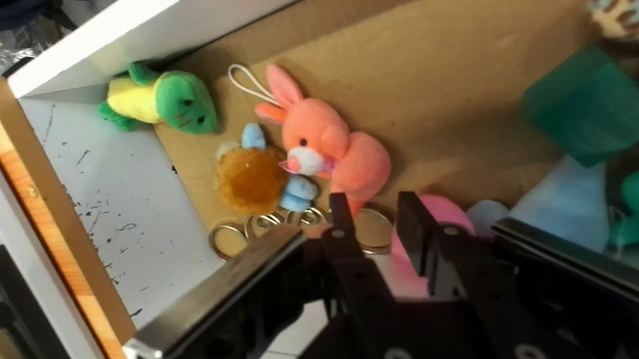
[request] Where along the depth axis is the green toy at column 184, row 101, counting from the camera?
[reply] about 8.4 in
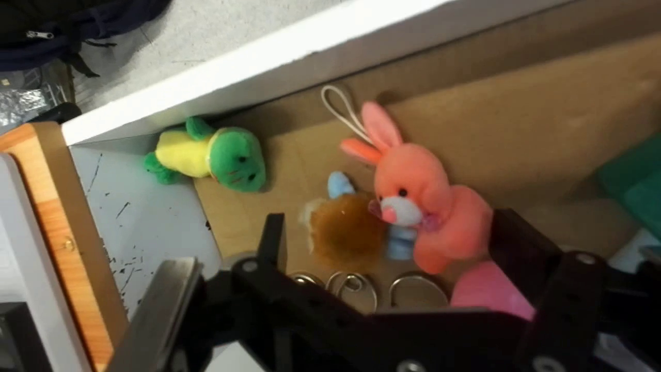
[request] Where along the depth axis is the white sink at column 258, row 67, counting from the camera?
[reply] about 5.4 in
